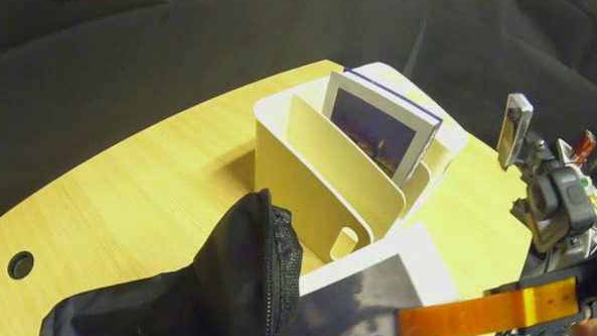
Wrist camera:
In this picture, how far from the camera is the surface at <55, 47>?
33.9 cm
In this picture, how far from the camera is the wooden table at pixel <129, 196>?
48.9 cm
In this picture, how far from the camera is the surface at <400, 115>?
40.9 cm
